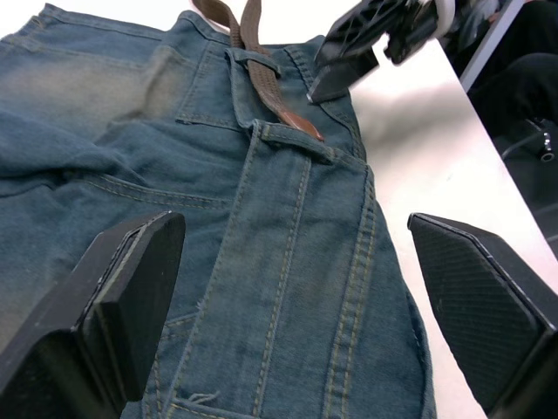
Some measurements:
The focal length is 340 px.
(1) which one is more distant the spot at (188, 81) or the spot at (137, 326)
Solution: the spot at (188, 81)
(2) Which is closer to where the photo was taken from, the spot at (146, 44) or the spot at (149, 265)?
Solution: the spot at (149, 265)
(3) Which has the larger distance to the camera, the spot at (192, 42) or the spot at (173, 154)?
Solution: the spot at (192, 42)
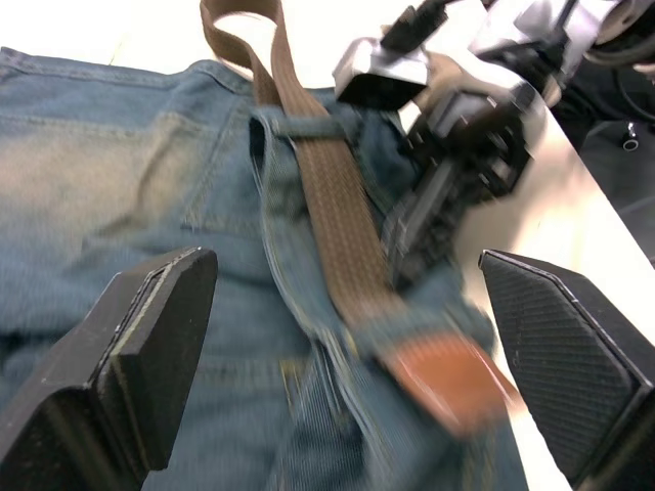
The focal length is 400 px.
(4) which one is more distant the spot at (143, 85) or the spot at (560, 347)
Solution: the spot at (143, 85)
(5) Which is closer to where the photo was taken from, the spot at (6, 126) or the spot at (126, 427)?
Solution: the spot at (126, 427)
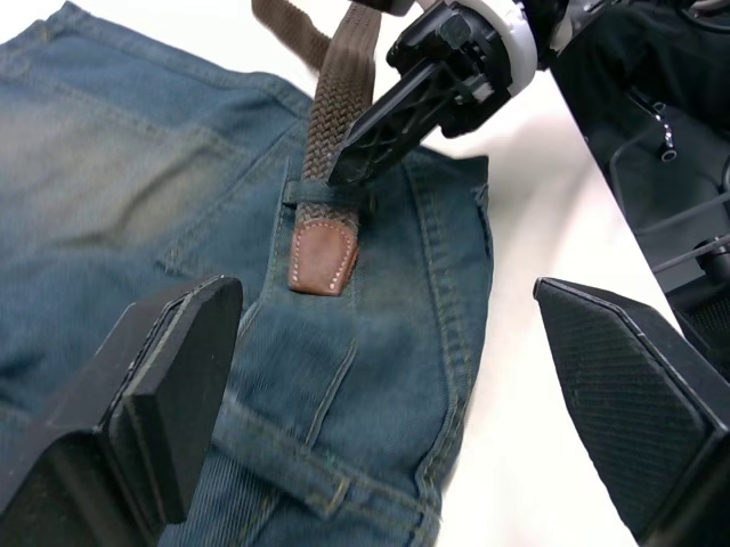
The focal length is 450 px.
(6) which one is more distant the spot at (577, 408) or the spot at (289, 113)
Solution: the spot at (289, 113)
(7) Which is closer to where the photo was taken from, the spot at (258, 258) or the spot at (319, 358)?
Solution: the spot at (319, 358)
